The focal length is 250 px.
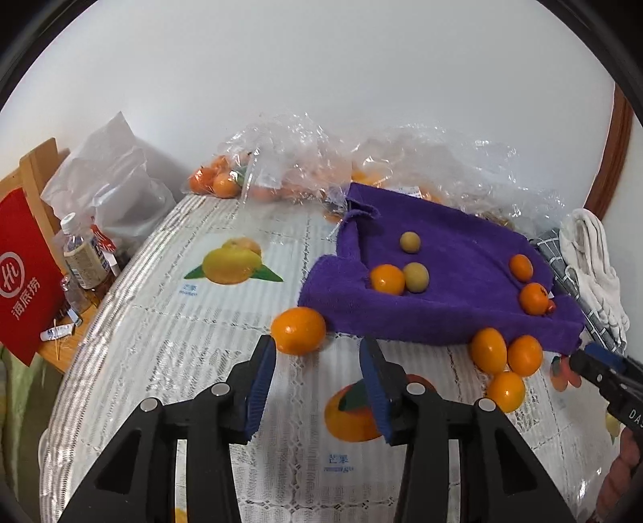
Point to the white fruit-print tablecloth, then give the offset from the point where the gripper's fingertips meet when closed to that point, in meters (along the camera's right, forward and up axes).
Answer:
(169, 322), offset (-0.114, 0.032, 0.002)

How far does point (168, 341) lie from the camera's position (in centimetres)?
15.1

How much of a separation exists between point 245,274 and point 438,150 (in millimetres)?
361

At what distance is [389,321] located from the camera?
0.563 feet

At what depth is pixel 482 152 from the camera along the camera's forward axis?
304 millimetres

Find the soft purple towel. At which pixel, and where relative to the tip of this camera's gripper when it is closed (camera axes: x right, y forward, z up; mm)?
[454,258], offset (171, 146, 62)

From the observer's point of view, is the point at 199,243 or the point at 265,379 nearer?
the point at 265,379

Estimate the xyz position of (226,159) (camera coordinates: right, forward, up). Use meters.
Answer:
(-0.124, 0.290, 0.161)

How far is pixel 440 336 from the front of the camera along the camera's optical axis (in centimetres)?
17.6

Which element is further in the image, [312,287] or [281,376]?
[312,287]

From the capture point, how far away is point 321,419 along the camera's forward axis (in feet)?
0.43

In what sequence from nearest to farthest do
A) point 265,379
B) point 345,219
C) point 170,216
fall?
point 265,379, point 345,219, point 170,216

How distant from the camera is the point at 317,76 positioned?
0.29m

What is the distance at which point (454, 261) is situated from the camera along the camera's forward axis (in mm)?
271

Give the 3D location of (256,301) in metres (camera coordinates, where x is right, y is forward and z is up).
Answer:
(-0.050, 0.193, -0.018)

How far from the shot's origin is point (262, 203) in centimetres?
30.4

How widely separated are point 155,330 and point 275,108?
0.37 meters

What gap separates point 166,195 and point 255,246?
291 mm

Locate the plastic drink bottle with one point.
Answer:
(82, 258)

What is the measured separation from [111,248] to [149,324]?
271 millimetres
